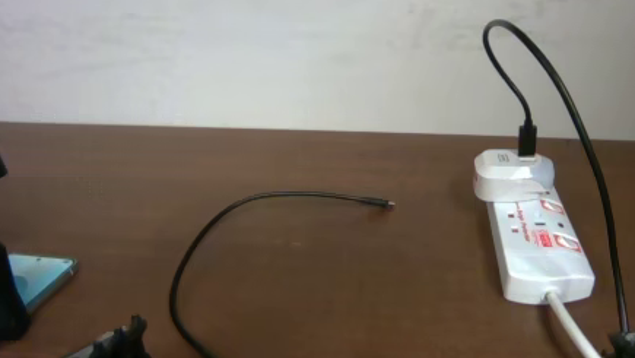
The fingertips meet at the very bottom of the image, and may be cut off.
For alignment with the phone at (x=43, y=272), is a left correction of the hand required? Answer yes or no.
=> Yes
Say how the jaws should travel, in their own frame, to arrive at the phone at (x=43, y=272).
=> Left: 26.3cm; down: 14.5cm; forward: 22.9cm
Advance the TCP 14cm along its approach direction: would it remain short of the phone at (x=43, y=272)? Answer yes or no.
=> Yes
